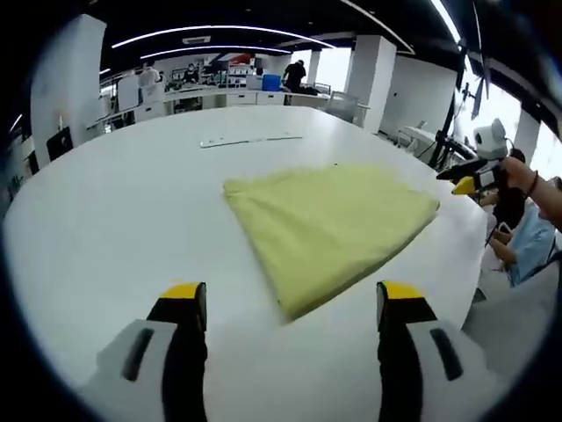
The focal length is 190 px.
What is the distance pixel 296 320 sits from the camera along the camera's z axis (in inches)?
5.72

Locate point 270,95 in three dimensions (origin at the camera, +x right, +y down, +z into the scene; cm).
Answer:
(-25.1, -146.8, 209.9)

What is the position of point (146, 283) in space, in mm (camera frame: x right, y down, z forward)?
(-158, 83, 147)

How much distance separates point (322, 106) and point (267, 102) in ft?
3.64

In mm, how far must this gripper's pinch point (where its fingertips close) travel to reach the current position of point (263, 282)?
60

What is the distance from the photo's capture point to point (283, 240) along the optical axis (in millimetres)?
212

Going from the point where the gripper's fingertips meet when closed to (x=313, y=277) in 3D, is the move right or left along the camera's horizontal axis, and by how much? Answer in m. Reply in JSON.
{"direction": "right", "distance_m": 0.028}

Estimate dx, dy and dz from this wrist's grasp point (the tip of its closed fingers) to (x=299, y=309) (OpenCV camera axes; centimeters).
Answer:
(1.2, 4.3, 2.8)

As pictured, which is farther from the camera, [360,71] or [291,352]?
[360,71]

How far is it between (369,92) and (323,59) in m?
2.39

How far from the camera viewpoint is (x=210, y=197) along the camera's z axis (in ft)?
0.89

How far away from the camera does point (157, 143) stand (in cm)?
43.1

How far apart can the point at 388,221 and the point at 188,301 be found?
28.0cm

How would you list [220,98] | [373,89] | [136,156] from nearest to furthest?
[136,156], [220,98], [373,89]

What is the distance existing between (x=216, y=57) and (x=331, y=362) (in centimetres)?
652.5

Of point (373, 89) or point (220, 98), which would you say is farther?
point (373, 89)

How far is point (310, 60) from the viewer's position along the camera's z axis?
4.64 metres

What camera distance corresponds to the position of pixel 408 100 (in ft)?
10.56

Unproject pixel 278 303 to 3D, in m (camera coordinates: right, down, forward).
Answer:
(-0.010, 0.089, 0.157)

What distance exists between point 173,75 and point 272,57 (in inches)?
126.02

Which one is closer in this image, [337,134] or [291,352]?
[291,352]

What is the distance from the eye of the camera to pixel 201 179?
306 mm

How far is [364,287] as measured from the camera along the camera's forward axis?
0.577ft

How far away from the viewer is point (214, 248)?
0.661ft

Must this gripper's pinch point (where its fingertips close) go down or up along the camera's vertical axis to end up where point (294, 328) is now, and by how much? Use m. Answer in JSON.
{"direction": "down", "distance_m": 0.056}

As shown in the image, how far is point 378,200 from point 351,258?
151 millimetres

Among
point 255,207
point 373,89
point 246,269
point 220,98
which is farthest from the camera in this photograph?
point 373,89
